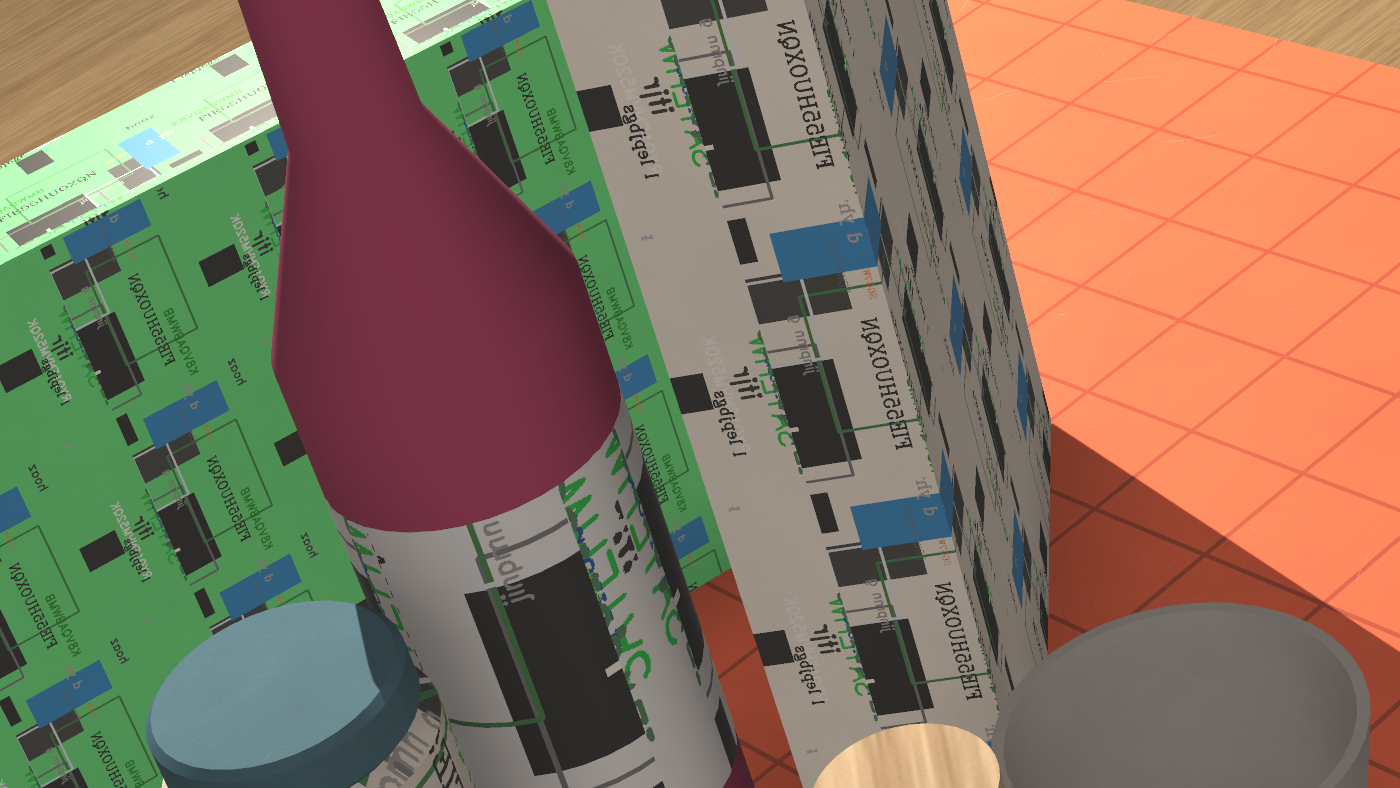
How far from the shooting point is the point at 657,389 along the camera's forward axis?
2.933ft

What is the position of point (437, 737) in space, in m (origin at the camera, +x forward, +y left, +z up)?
(0.710, 0.060, -0.079)

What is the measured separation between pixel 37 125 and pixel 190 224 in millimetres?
2832

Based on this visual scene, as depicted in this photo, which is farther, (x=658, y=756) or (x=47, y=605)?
(x=47, y=605)

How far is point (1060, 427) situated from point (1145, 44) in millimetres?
235

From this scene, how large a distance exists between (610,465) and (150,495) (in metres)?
0.154

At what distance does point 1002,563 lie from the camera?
31.64 inches

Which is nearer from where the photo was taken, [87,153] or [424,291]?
[424,291]

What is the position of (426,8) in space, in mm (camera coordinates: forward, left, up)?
(837, 74, 104)

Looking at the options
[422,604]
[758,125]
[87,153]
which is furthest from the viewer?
[87,153]

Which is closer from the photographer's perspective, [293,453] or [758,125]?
[758,125]

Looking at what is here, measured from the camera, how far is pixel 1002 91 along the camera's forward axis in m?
1.132

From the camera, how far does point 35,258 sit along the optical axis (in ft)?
2.563

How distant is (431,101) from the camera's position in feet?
2.696

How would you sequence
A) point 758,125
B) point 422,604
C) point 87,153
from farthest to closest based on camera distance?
point 87,153 > point 422,604 > point 758,125

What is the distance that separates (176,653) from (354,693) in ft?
0.529

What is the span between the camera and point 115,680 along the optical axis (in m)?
0.838

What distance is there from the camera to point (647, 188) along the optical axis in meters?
0.683

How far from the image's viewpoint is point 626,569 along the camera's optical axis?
29.25 inches

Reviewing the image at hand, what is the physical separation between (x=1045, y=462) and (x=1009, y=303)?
53 mm

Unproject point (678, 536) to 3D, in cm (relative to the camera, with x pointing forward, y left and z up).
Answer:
(91.8, 0.6, -4.2)

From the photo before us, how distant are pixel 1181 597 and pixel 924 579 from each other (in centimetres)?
15.3

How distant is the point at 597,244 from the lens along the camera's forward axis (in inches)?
34.06
